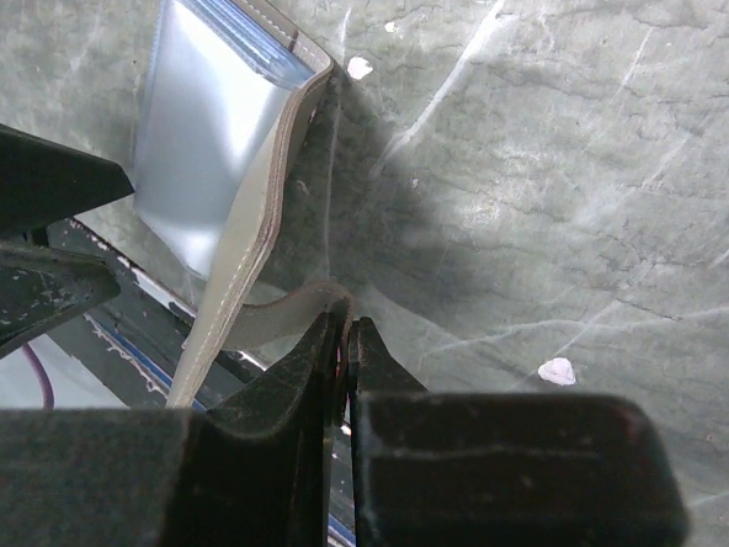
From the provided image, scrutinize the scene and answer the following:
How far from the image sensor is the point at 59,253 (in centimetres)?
14.0

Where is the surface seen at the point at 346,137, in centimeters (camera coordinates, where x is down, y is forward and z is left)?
(-4.4, 15.5, 0.6)

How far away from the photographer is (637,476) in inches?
1.21

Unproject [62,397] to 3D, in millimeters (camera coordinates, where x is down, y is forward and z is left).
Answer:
(104, 407, 255)

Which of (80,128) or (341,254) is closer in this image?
(341,254)

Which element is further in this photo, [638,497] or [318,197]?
[318,197]

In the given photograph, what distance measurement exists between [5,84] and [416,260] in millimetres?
289

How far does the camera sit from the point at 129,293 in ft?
0.917

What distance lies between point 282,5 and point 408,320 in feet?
0.361

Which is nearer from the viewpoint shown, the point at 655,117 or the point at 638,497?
the point at 638,497

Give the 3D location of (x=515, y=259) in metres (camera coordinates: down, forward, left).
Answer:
(-0.004, 0.135, -0.042)

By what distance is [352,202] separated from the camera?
16.2cm

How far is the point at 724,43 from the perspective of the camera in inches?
3.70

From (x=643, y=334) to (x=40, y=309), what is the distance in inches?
6.48

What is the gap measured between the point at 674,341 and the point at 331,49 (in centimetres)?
12.5

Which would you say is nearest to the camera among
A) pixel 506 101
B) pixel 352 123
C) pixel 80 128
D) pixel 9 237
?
pixel 506 101

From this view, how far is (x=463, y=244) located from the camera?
0.143 meters

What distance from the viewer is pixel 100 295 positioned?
0.145 meters

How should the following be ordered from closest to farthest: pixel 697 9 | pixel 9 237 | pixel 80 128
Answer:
pixel 697 9 < pixel 9 237 < pixel 80 128

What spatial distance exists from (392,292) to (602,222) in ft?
0.232

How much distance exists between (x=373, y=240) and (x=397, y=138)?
3.5 centimetres

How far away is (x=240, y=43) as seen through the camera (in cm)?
14.6

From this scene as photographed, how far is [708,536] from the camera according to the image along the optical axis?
5.09 inches
